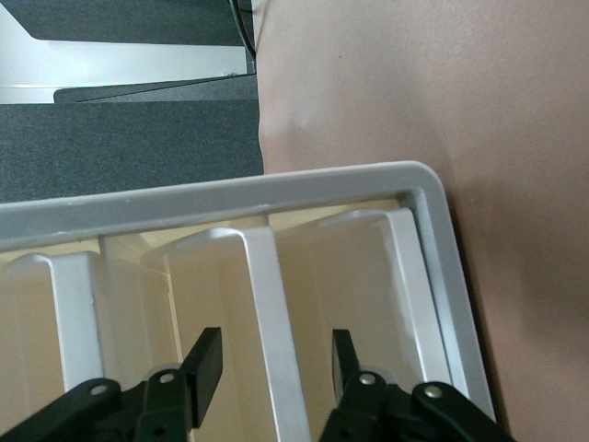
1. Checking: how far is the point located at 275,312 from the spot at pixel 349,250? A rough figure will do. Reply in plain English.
Between the point located at 275,312 and the spot at pixel 349,250, the distance is 51 mm.
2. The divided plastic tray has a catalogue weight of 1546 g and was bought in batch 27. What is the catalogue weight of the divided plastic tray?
The tray's catalogue weight is 1546 g.
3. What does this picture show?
It shows a black two-fingered gripper over a pale, divided plastic tray with a grey rim, next to a smooth pinkish-tan surface.
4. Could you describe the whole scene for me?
A pale plastic tray with a grey rim and upright dividers fills the lower part of the view, and its compartments look empty where they can be seen. Two black gripper fingers reach in from the bottom edge. Behind the tray are a smooth pinkish-tan surface on the right and dark grey panels with a bright white area at the upper left.
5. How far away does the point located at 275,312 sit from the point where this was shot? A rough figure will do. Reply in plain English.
Along the camera's viewing axis, the point located at 275,312 is 137 mm out.
